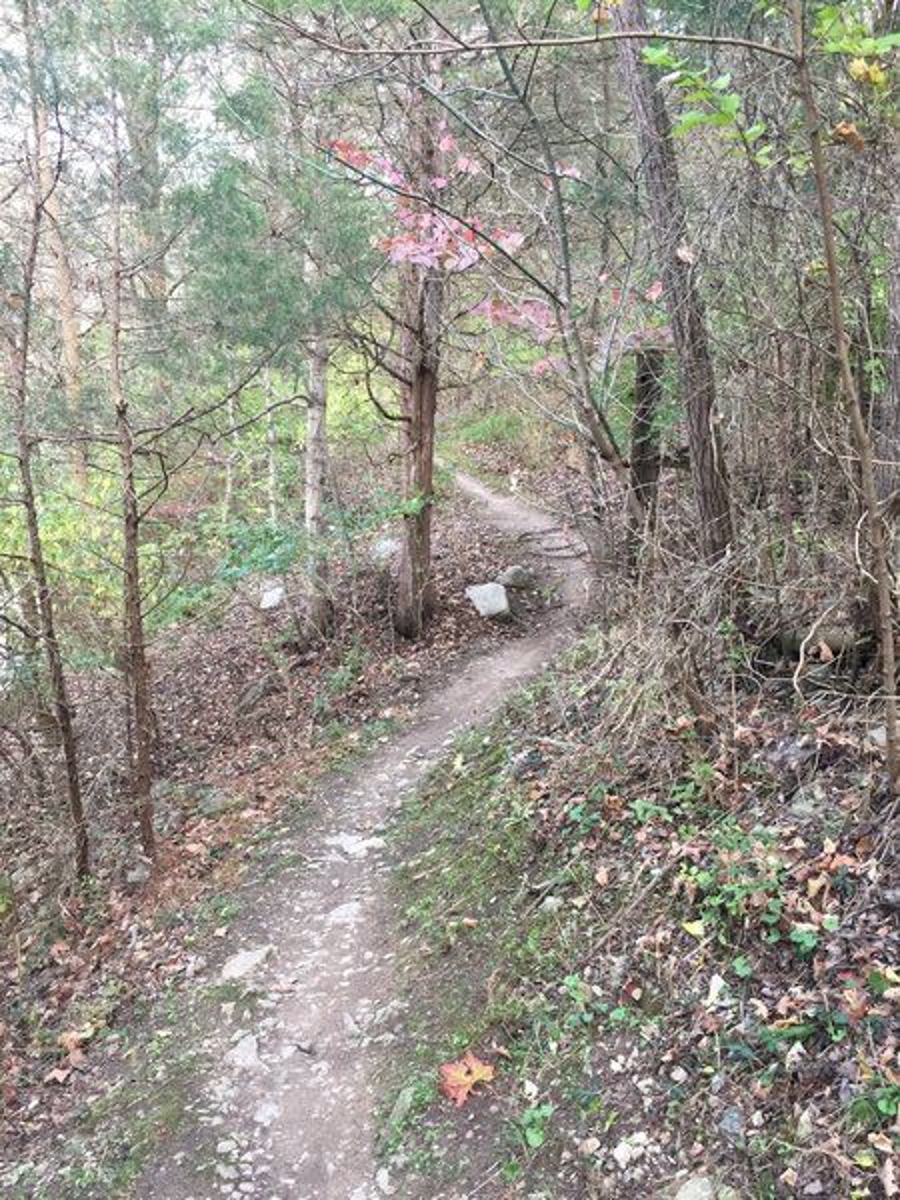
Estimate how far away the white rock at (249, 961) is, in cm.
553.1
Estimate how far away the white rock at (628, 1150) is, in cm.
330.3
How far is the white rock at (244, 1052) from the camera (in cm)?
473.0
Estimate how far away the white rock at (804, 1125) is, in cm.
296.9
